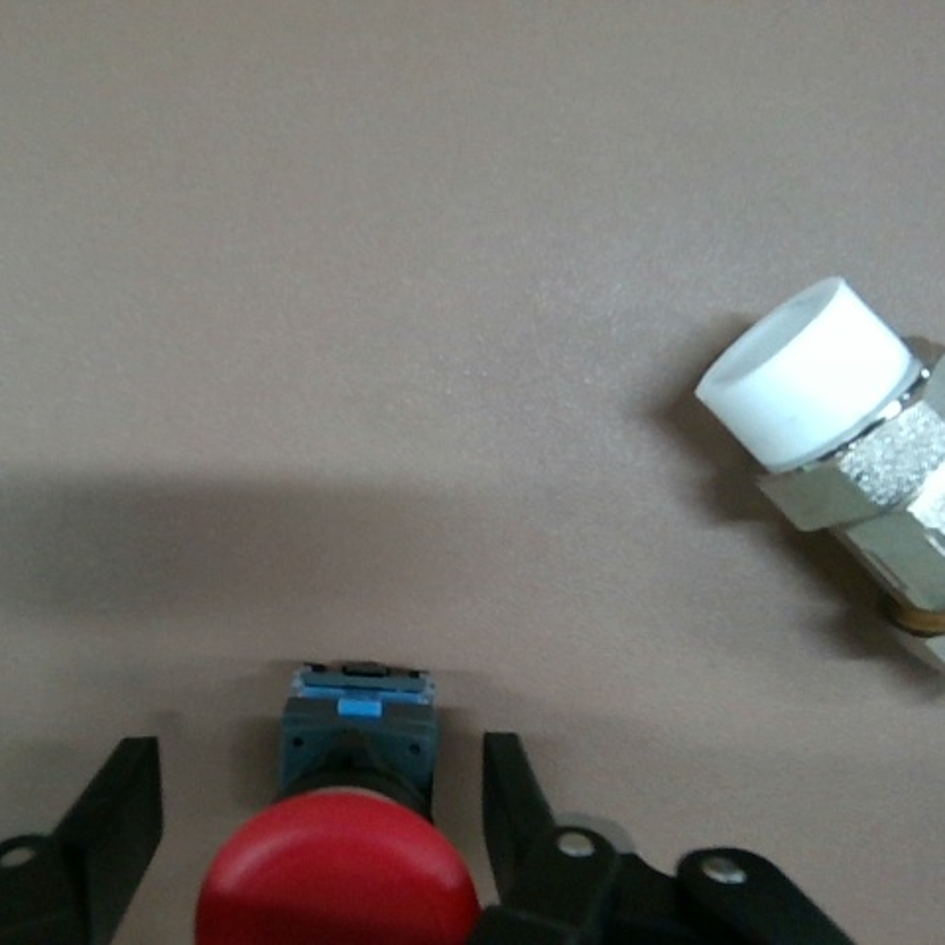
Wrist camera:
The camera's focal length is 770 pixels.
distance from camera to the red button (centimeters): 9.8
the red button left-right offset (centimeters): 0.6 to the right
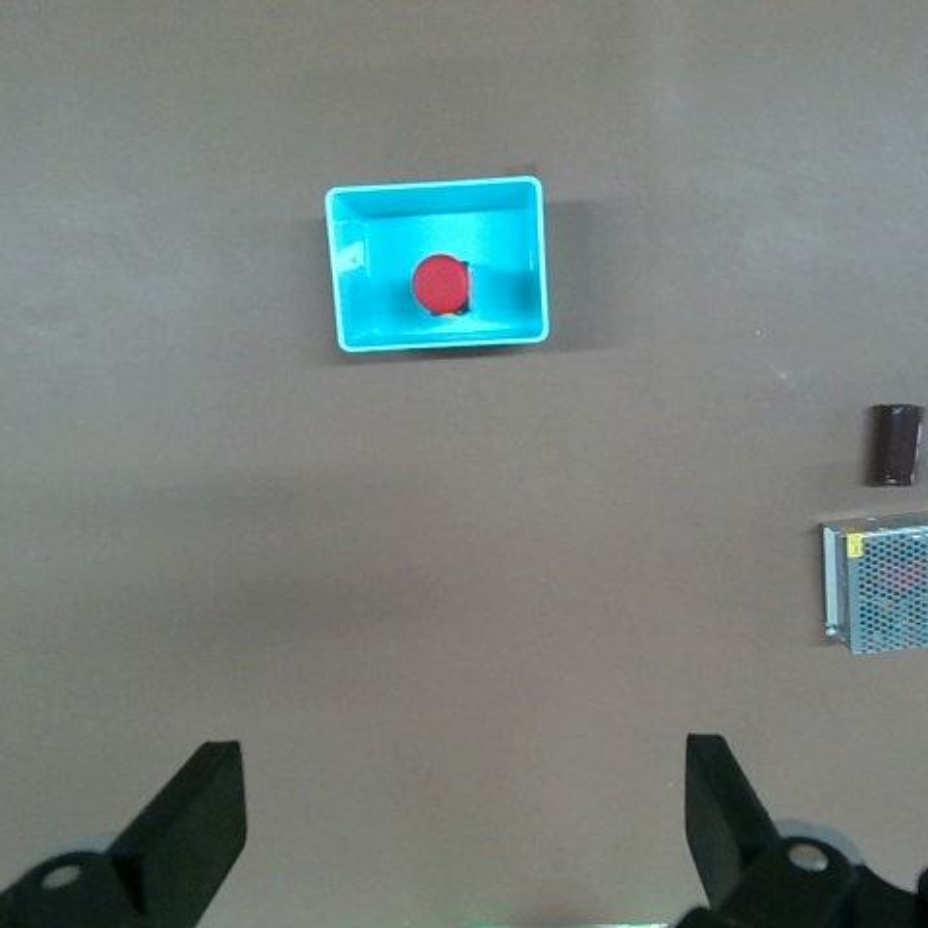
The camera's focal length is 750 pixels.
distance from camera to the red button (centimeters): 48.9
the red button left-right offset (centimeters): 4.0 to the left
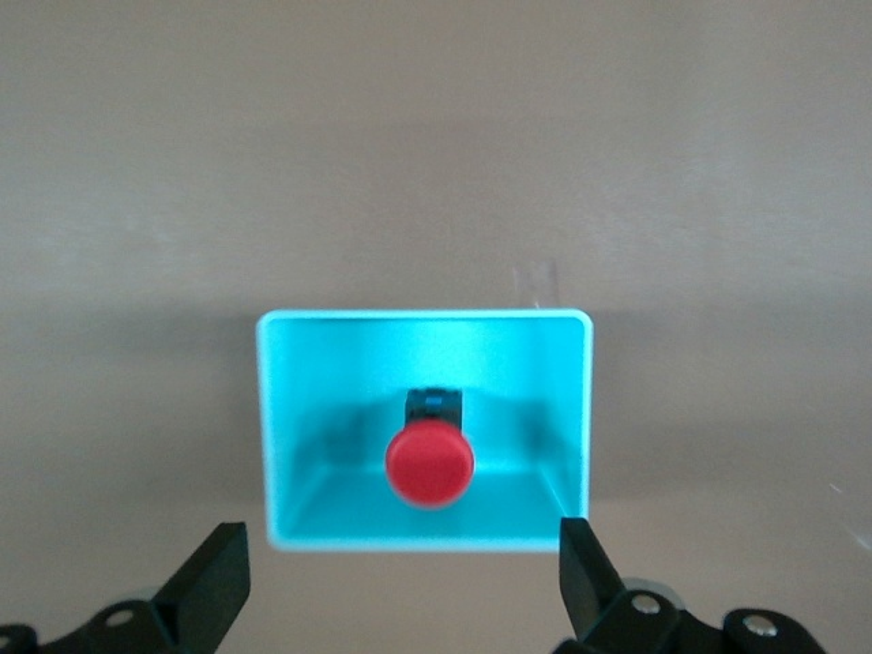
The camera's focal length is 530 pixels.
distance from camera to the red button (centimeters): 21.7
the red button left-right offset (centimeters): 0.5 to the right
